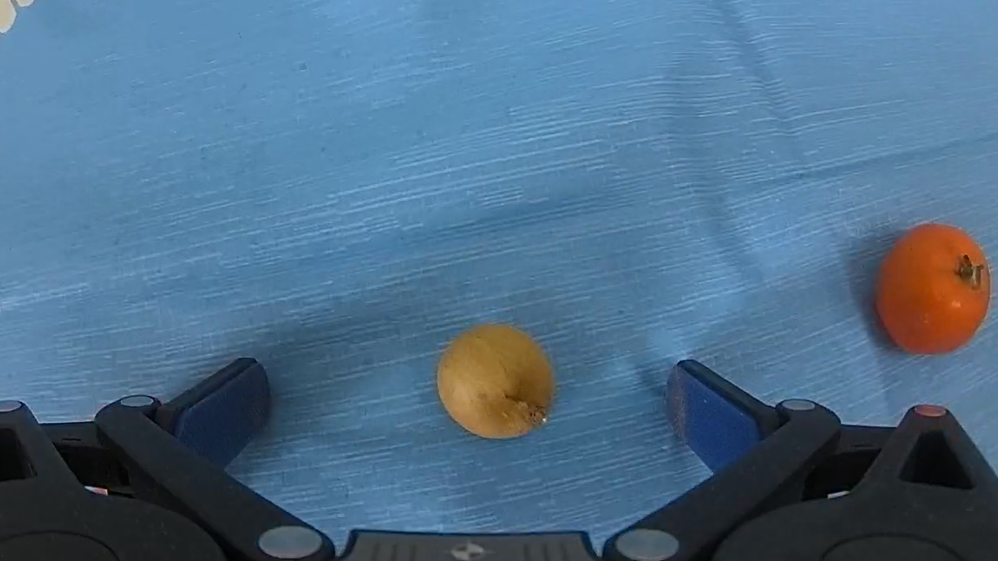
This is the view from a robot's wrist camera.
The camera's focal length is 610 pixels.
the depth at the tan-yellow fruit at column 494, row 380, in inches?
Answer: 5.0 inches.
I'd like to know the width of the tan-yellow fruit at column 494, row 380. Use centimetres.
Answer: 2.6 centimetres.
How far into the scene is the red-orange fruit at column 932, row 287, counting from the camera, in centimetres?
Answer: 12.8 centimetres.
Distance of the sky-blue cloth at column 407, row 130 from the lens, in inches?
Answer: 6.6 inches.
